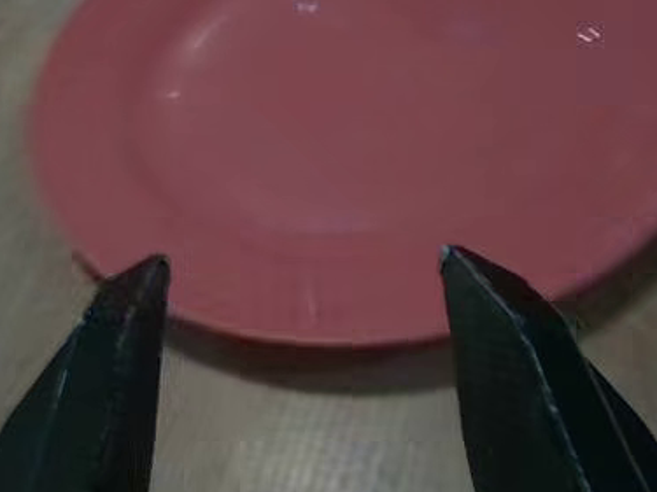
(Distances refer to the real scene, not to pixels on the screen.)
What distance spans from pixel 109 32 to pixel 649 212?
6.83 inches

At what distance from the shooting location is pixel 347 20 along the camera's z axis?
235mm

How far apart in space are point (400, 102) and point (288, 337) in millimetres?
86

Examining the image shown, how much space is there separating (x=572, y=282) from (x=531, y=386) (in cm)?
9.1

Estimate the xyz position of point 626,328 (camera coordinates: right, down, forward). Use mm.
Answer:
(66, 18, 170)

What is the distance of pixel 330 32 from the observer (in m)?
0.233

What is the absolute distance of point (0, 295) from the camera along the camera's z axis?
0.192m

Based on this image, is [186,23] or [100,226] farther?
[186,23]

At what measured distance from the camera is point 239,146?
209mm

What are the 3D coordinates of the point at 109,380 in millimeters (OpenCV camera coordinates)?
(-24, 15, 76)

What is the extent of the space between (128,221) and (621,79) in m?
0.141

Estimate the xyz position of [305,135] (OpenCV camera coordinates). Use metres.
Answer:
(-0.007, -0.033, 0.209)

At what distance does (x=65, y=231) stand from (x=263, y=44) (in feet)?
0.310

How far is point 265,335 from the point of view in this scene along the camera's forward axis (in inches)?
6.42

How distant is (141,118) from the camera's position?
215 mm

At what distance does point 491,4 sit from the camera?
0.754 ft

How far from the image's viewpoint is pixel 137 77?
22.5cm

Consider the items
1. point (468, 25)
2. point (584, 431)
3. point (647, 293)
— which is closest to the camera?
point (584, 431)

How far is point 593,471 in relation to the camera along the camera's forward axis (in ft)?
0.236

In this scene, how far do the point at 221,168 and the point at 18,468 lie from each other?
143 millimetres

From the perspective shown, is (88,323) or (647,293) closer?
(88,323)

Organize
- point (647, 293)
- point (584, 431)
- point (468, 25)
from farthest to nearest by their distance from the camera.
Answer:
point (468, 25), point (647, 293), point (584, 431)

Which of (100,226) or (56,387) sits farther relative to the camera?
(100,226)
